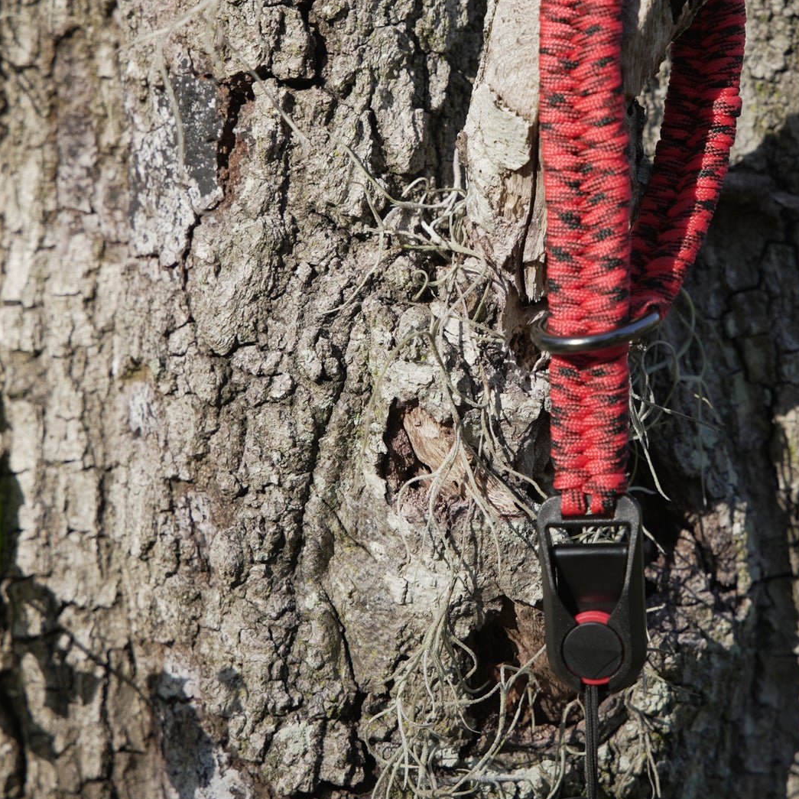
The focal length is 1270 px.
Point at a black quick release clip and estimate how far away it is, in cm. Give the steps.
Pixel: (592, 596)
Opposite edges: (586, 516), (602, 685)
Apparent size = sqrt((602 - 586)^2 + (685 - 516)^2) = 170 px
Real size: about 4.6 cm
Depth = focal length * real size / apparent size = 1270 * 4.6 / 170 = 34.4 cm
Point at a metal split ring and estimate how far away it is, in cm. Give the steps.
Pixel: (599, 337)
Opposite edges: (537, 344), (660, 323)
Apparent size = sqrt((660 - 537)^2 + (344 - 323)^2) = 125 px
Real size: about 3.4 cm
Depth = focal length * real size / apparent size = 1270 * 3.4 / 125 = 34.5 cm
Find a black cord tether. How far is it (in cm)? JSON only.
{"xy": [591, 759], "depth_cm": 34.1}
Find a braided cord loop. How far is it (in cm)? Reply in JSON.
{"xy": [599, 144], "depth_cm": 33.9}
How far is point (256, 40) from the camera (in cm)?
38.4
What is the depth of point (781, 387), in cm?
44.4
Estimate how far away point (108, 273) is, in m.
0.433
